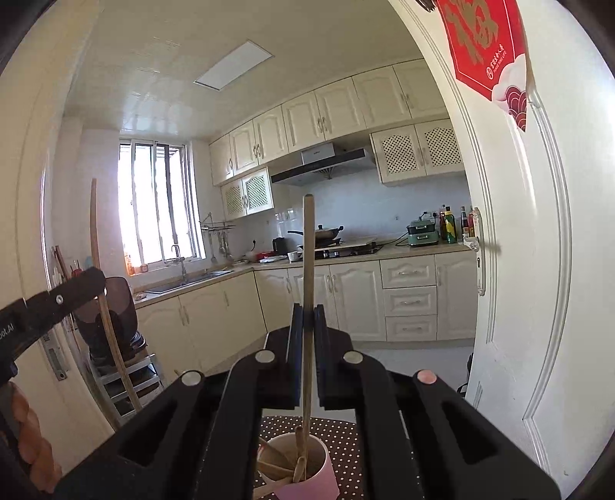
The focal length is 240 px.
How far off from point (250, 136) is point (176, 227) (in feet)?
3.929

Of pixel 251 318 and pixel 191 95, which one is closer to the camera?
pixel 191 95

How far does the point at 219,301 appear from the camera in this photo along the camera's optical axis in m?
1.809

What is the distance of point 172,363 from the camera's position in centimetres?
133.3

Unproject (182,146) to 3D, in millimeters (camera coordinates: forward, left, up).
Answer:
(2283, 1411, 1206)

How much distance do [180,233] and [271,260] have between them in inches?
40.10

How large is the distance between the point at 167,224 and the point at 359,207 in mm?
1887

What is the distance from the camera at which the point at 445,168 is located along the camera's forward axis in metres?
1.470

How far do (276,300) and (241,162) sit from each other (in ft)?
4.668

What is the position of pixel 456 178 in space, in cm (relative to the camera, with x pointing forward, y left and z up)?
(159.8, -123.5, 60.0)

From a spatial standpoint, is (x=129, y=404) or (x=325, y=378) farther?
(x=129, y=404)

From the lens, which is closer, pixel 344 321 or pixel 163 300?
pixel 163 300

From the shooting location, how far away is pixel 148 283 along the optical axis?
5.820 ft

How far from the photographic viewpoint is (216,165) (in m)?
2.472

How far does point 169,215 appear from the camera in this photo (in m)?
2.111

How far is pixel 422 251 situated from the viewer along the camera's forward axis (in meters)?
1.446

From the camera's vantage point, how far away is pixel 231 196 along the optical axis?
2566 mm
